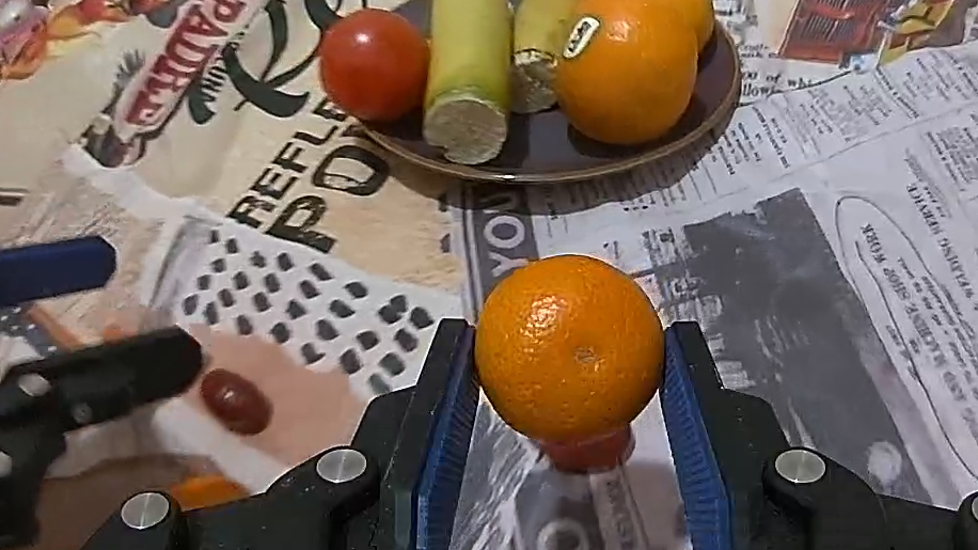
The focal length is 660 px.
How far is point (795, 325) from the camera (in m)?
0.222
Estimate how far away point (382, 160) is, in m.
0.302
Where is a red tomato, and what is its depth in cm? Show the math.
Location: (375, 63)
Endpoints: (374, 9), (374, 124)
Span in pixels = 124 − 9 = 115 px
Real span ≈ 4.9 cm
Depth = focal length × real span ÷ span in pixels = 660 × 4.9 ÷ 115 = 28.1 cm
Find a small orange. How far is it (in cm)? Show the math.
Location: (569, 346)
Endpoints: (480, 315), (652, 399)
Span in pixels = √((652 − 480)² + (399 − 315)²) = 191 px
Real span ≈ 3.3 cm
Depth = focal length × real span ÷ span in pixels = 660 × 3.3 ÷ 191 = 11.4 cm
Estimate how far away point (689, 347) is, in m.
0.109
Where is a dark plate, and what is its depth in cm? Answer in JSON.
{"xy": [716, 106], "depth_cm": 28.5}
